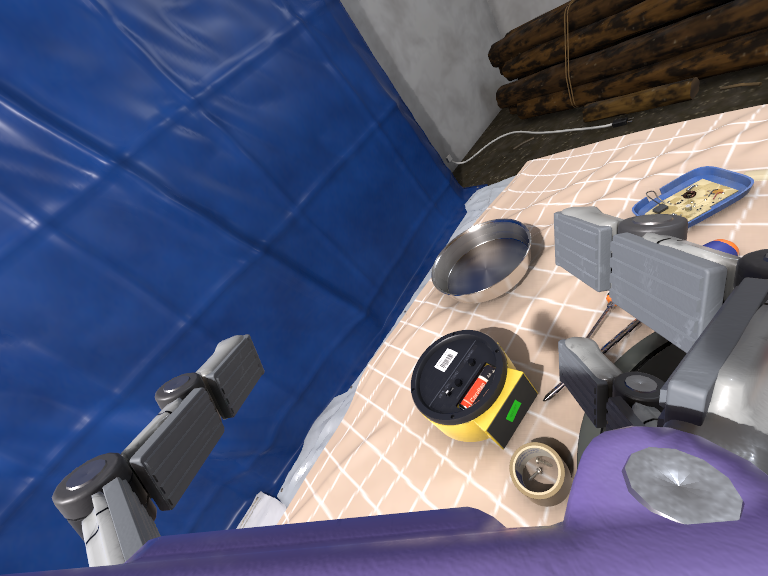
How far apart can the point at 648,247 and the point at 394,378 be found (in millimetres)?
431

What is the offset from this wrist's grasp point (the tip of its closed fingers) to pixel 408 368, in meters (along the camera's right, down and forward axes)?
(0.028, 0.096, 0.335)

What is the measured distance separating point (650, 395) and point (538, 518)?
0.781 feet

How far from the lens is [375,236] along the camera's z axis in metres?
1.367

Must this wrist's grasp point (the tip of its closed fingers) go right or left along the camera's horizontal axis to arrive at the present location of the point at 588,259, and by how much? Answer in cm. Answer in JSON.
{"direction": "right", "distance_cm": 5.7}

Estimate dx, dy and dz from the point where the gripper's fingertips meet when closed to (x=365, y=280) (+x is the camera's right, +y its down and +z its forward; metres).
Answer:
(-0.078, -0.047, 1.182)

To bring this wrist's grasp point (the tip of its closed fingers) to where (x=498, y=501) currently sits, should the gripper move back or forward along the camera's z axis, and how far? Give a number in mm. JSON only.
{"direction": "forward", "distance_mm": 160}

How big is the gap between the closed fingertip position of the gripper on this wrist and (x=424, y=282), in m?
1.251

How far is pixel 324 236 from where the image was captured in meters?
1.240

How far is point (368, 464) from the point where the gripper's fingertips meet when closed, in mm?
333

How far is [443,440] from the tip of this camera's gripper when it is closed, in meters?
0.282

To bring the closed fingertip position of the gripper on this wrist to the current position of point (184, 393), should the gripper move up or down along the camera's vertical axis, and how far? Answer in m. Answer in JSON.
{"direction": "down", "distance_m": 0.018}

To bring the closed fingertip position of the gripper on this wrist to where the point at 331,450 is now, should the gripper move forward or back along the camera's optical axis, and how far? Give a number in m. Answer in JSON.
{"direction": "forward", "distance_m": 0.317}

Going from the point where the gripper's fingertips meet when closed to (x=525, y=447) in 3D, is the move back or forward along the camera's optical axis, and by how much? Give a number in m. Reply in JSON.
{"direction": "forward", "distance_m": 0.159}

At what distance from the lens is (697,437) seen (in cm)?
3.3

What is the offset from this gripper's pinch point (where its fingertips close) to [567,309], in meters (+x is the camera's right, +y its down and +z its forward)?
(0.204, 0.007, 0.248)

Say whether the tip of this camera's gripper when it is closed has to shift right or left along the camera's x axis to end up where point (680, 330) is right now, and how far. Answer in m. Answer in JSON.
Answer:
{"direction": "right", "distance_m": 0.057}

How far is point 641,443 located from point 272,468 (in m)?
1.313

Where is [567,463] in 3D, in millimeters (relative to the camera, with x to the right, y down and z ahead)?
(157, 151, 294)

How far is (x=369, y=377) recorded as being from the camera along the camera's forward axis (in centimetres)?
51.4
